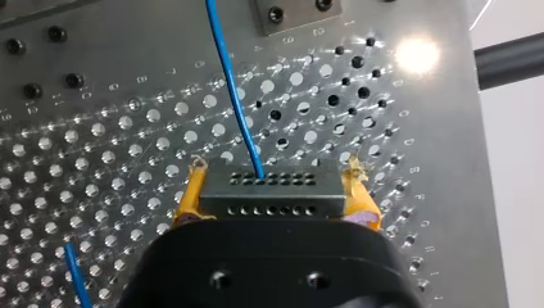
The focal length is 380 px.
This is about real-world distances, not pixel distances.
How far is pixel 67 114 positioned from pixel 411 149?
23.6cm

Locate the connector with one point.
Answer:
(270, 193)

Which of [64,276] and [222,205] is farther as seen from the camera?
[64,276]

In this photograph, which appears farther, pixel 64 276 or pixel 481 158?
pixel 64 276

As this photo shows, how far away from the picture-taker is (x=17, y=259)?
29.1 centimetres

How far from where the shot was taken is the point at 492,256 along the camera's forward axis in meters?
0.276

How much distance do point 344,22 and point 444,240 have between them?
167 millimetres

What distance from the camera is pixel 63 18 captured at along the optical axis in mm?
250

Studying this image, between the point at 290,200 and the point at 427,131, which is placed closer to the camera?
the point at 290,200

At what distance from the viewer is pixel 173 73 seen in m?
0.255

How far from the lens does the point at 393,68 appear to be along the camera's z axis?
25.0 cm

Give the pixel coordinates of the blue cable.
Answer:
[230, 82]

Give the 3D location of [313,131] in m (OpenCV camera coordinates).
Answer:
(0.029, -0.018, 0.261)

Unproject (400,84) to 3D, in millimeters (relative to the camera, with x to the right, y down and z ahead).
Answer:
(85, -49, 252)

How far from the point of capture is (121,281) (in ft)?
0.955

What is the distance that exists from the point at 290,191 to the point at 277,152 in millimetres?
154

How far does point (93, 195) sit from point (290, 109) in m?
0.154

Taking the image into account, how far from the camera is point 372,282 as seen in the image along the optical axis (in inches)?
2.79

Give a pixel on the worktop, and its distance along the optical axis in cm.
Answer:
[96,159], 27.1 cm

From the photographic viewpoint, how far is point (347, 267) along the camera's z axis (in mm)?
74
